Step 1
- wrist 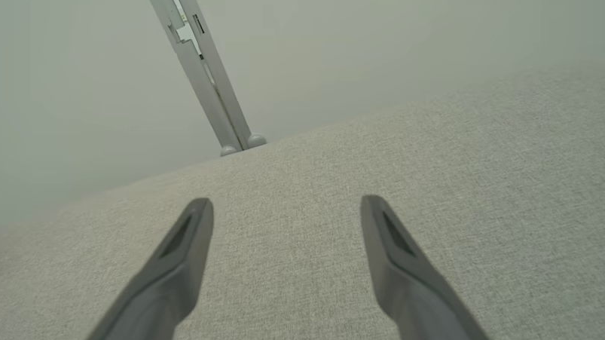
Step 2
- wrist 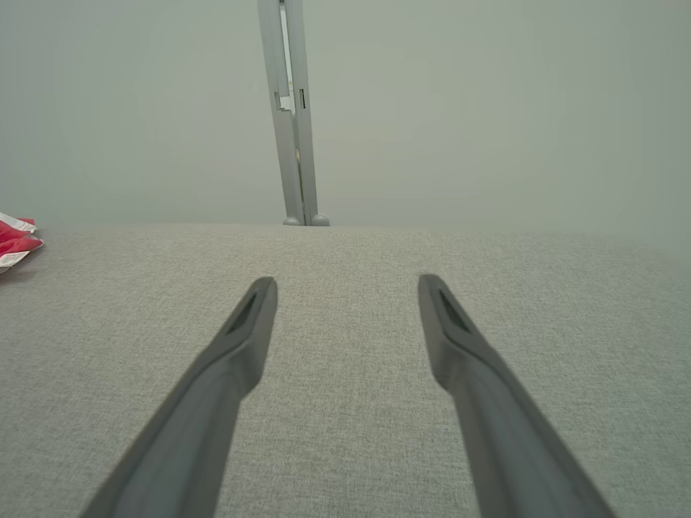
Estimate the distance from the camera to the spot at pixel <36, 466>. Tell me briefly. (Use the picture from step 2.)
Close to 19.2 cm.
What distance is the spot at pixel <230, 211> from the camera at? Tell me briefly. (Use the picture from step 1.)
34.1 cm or so.
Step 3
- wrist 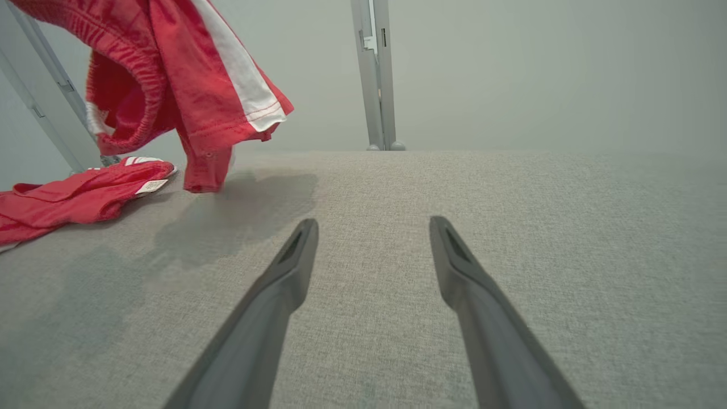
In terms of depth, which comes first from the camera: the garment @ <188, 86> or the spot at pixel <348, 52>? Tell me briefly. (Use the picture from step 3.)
Going with the garment @ <188, 86>.
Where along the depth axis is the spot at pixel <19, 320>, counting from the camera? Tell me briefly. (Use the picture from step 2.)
Close to 30.0 cm.
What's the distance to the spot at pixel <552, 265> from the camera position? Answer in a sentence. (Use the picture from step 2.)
I'd say 36.2 cm.
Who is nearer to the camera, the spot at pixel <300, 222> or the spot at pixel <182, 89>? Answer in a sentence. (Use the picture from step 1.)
It looks like the spot at pixel <300, 222> is nearer.
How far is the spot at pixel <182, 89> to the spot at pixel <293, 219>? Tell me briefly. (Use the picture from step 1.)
Approximately 52.5 cm.
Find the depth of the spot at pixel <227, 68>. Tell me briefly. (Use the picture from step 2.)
About 65.8 cm.
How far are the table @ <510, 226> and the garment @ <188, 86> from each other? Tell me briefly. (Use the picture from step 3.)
Around 27.2 cm, point to point.
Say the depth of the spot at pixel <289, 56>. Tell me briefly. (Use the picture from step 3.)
Close to 66.6 cm.
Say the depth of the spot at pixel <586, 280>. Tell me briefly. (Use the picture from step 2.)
Looks like 33.8 cm.
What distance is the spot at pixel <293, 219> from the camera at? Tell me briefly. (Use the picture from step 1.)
About 30.6 cm from the camera.
